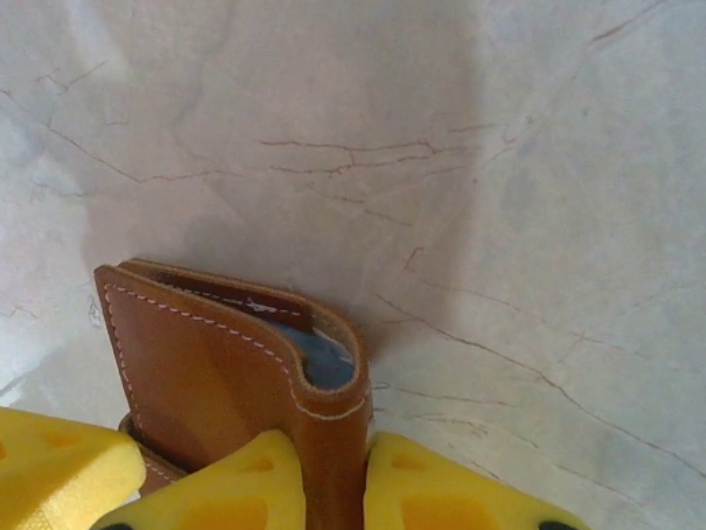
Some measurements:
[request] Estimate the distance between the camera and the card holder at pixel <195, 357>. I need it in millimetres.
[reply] The card holder at pixel <195, 357> sits about 96 mm away.
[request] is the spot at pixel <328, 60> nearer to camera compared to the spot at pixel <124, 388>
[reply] Yes
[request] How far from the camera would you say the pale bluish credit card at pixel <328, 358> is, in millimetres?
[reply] About 82 mm.
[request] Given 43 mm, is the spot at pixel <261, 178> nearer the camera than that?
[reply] No
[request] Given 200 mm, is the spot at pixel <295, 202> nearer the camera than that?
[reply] Yes
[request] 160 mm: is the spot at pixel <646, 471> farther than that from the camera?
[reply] No
